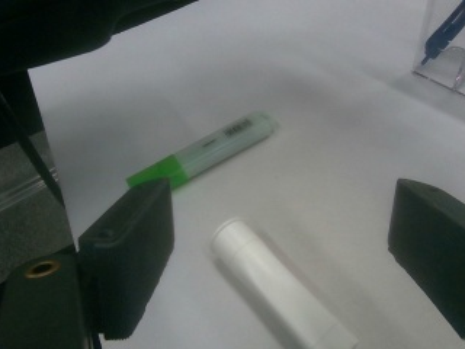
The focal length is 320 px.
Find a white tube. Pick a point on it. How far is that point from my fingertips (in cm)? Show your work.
Where the fingertips would meet: pixel (277, 193), depth ≈ 11.2 cm
White tube: pixel (279, 287), depth ≈ 15.5 cm
Ahead = object depth - fingertip depth = 15.5 - 11.2 = 4.3 cm
Right of the fingertips ≈ 0.5 cm
Down from the fingertips ≈ 4.9 cm
Distance = √(ahead² + right² + down²) = √(4.3² + 0.5² + 4.9²) = 6.5 cm
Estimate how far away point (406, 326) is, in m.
0.154
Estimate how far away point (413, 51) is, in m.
0.297
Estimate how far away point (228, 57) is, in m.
0.346
